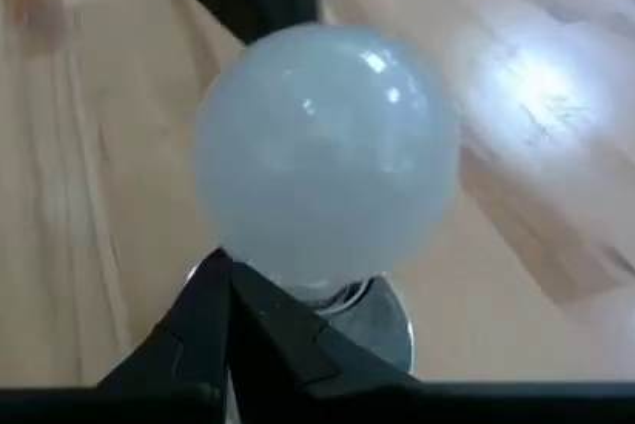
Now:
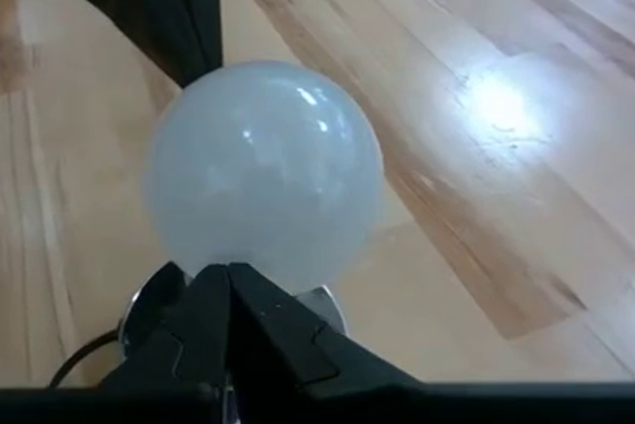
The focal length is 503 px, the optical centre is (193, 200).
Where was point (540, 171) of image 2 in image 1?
[594, 141]
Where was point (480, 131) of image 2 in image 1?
[531, 100]
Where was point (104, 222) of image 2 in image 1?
[148, 181]
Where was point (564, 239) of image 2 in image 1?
[619, 209]
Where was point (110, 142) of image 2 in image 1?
[153, 104]
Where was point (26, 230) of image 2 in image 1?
[72, 187]
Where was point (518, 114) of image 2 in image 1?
[572, 84]
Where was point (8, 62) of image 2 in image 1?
[49, 24]
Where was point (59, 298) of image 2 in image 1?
[106, 253]
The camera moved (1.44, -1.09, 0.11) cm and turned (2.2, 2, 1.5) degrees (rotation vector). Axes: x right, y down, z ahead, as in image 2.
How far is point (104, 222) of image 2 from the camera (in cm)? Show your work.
Same point in image 1: (148, 181)
Lens distortion: small
With the camera's turn undone = (148, 181) rotated by (-2.2, -2, -1.5) degrees = (130, 202)
Shift in x = 130 − 104 = 26 px
Pixels from centre = 130 − 193 = -63 px
Depth = (focal length × move right − pixels from centre × move ahead) ÷ shift = (503 × 1.44 − (-63) × 0.11) ÷ 26 = (724.32 − (-6.93)) ÷ 26 = 731.25 ÷ 26 = 28.1 cm
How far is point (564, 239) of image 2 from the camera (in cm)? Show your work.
Same point in image 1: (619, 209)
Lens distortion: too large to triangulate
Estimated depth ≈ 25.2 cm
